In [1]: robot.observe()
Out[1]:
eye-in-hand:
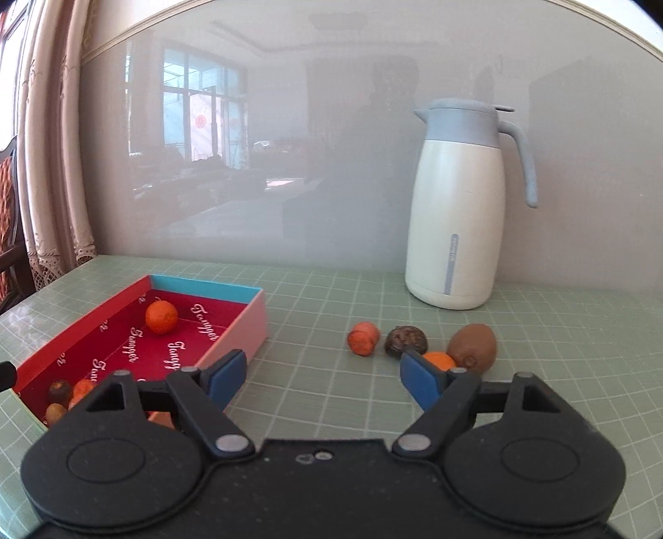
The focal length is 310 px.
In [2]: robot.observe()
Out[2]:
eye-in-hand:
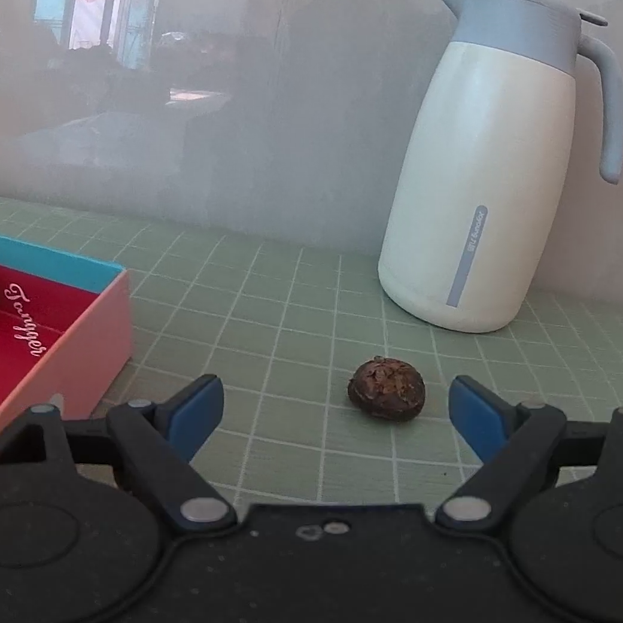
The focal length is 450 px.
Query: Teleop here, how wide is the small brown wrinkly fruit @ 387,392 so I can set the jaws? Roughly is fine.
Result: Around 41 mm
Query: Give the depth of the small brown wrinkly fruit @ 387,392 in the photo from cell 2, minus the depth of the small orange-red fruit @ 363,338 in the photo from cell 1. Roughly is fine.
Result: -59 mm
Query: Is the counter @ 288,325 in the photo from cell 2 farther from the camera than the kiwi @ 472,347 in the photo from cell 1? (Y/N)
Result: Y
